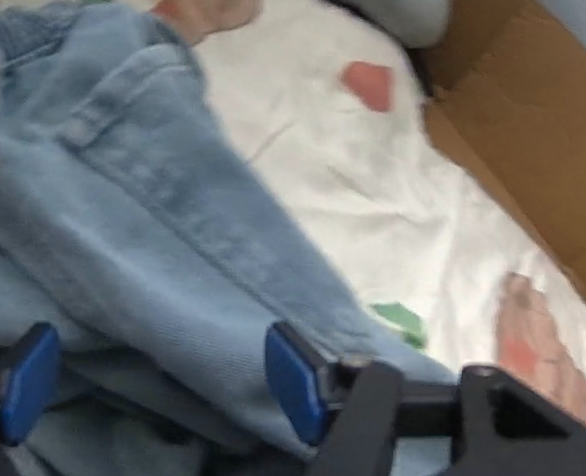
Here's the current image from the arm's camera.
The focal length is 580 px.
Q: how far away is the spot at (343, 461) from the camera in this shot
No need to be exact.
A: 7 cm or so.
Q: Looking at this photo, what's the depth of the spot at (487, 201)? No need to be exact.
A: That's 62 cm.
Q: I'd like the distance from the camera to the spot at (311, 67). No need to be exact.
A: About 49 cm from the camera.
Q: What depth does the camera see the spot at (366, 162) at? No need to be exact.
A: About 49 cm from the camera.
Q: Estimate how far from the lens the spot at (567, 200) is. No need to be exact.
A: The spot at (567, 200) sits about 70 cm away.
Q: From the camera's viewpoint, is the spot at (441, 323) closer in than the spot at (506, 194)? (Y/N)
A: Y
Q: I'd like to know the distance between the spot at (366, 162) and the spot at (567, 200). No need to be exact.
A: Around 38 cm.
